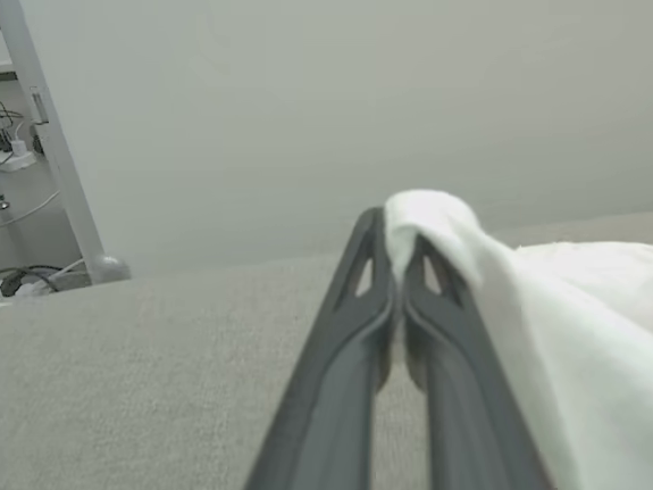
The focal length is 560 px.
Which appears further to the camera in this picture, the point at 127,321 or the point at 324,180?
the point at 324,180

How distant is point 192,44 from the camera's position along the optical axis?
58.6 centimetres

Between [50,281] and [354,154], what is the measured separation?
745 mm

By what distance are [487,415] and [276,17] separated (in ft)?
1.86

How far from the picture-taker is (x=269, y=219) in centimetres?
70.2

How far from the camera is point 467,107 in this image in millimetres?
613

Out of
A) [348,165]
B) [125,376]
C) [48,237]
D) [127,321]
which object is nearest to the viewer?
[125,376]

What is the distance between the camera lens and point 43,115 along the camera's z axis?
2.091 ft

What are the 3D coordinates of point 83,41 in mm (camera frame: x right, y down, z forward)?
(-257, -217, 589)

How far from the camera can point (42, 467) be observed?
0.31m

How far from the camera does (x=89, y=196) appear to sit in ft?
2.28

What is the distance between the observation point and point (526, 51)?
1.892 ft

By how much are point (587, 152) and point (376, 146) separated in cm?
25.8

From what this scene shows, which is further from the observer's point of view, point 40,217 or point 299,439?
point 40,217

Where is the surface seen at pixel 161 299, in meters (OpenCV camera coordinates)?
(-0.121, 0.039, 0.432)

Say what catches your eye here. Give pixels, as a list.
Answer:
- white sleeve (444, 234)

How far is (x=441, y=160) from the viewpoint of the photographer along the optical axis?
25.62 inches

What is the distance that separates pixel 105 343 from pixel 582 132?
1.794 feet
